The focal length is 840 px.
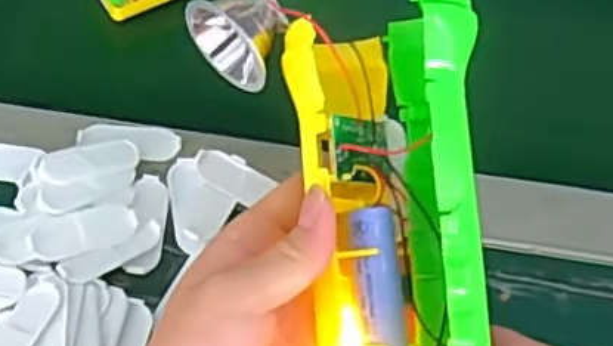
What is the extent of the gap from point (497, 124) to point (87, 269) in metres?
0.910

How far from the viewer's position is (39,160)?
0.384m

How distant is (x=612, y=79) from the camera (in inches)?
44.74

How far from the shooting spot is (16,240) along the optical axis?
0.361m

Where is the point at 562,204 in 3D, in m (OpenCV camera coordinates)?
(0.124, 0.016, 0.432)

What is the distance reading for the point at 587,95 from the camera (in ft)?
3.796

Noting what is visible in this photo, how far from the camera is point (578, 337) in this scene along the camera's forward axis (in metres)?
0.399

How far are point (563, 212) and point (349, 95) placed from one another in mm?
155

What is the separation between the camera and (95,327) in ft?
1.158

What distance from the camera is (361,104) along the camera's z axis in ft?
1.100

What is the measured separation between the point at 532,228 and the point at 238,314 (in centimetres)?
19.1

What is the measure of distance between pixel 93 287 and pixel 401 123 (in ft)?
0.491

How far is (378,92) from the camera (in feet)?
1.181

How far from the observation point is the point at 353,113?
333 millimetres

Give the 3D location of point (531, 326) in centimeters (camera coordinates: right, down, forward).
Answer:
(10.1, 7.0, 40.0)

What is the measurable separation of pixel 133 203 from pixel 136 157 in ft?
0.085

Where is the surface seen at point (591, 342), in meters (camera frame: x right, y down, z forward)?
(0.127, 0.076, 0.399)
